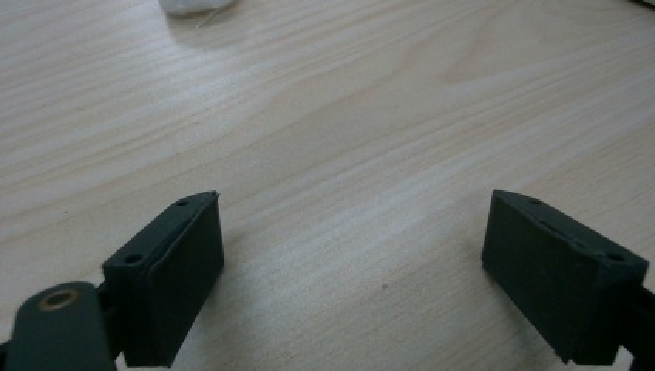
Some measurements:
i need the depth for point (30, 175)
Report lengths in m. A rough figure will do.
~0.12 m

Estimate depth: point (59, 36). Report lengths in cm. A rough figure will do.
~15 cm

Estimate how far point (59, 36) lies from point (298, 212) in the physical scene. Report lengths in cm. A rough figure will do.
~14 cm

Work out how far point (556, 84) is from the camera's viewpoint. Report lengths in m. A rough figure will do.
~0.14 m

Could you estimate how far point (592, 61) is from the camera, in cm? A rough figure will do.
~15 cm

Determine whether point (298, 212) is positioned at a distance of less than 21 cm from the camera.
yes

